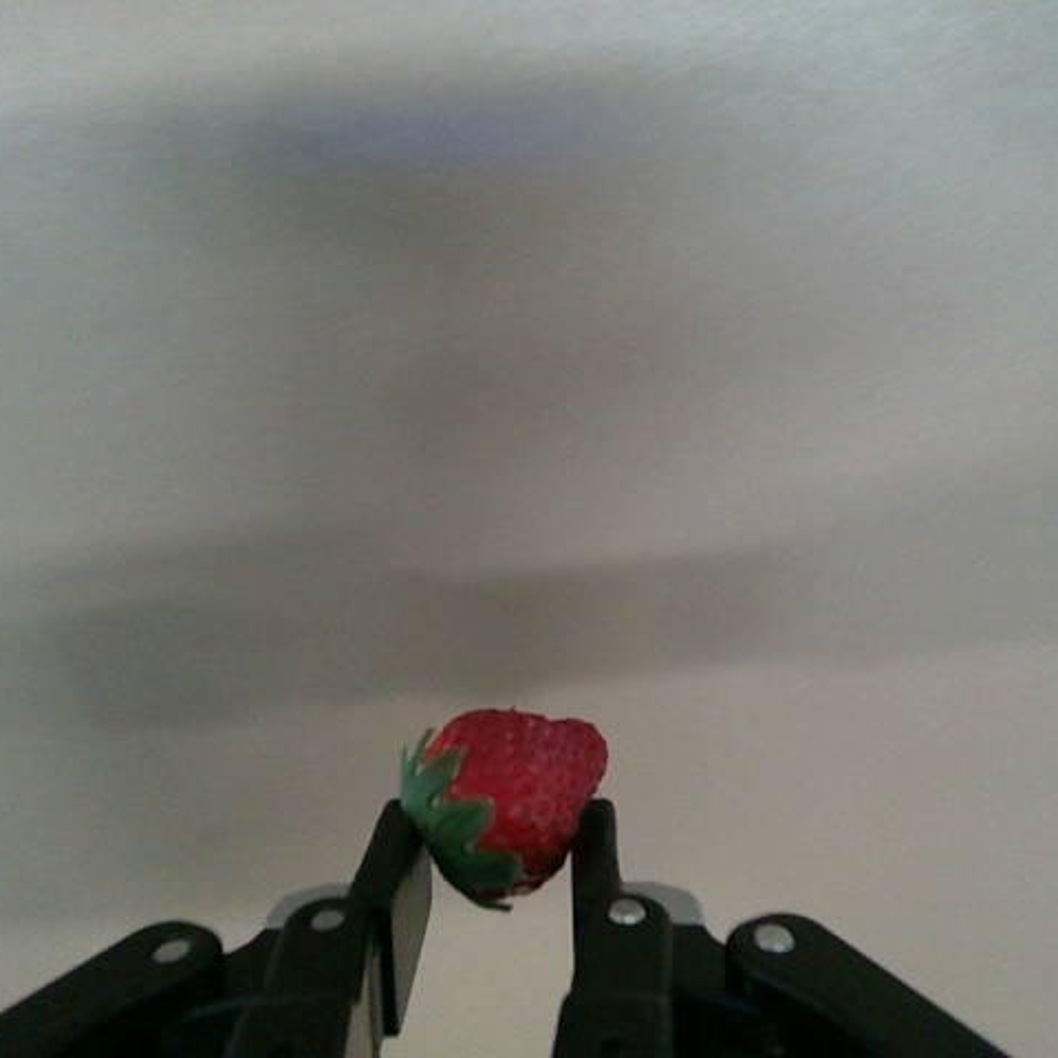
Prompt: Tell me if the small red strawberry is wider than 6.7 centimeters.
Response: no

